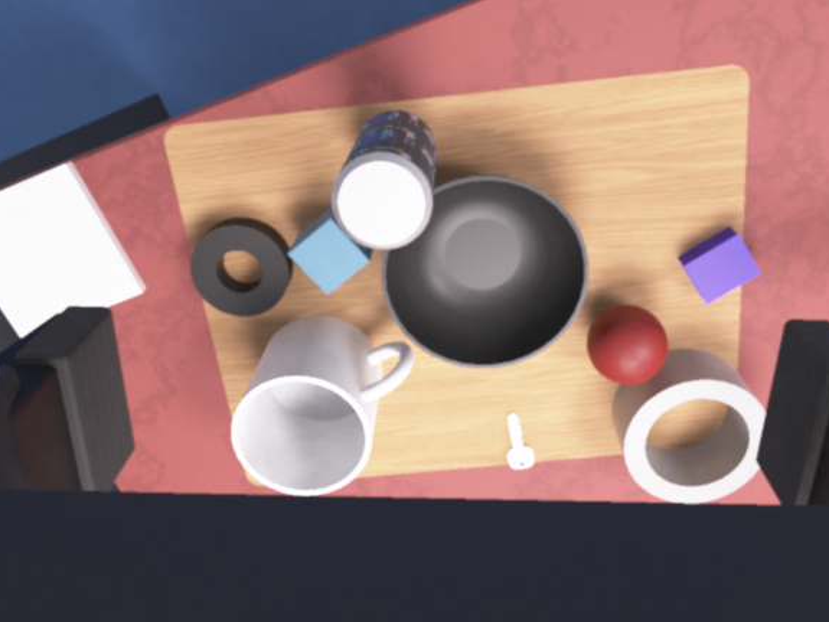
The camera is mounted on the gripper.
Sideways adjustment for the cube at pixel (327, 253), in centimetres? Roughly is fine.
Left 8 cm.
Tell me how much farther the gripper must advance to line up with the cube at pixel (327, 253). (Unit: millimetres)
369 mm.
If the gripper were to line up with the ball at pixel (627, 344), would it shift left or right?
Right.
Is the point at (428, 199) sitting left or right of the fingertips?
Left.
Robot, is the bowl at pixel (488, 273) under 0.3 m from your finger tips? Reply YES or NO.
NO.
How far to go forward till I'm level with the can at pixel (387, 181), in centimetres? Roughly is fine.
28 cm.
